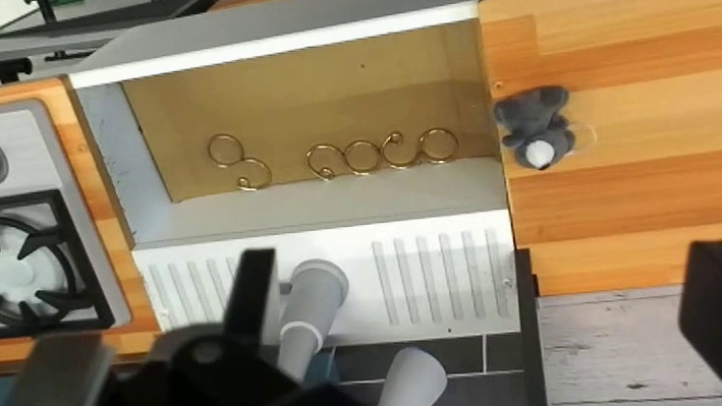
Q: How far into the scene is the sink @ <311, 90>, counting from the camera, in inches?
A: 26.2
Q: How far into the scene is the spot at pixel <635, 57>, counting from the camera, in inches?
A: 20.0
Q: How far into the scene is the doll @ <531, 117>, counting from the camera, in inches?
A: 20.0
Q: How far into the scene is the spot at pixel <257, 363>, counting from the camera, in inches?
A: 4.4
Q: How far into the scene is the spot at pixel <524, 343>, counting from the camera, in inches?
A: 19.5
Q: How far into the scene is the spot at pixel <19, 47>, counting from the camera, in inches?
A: 35.0
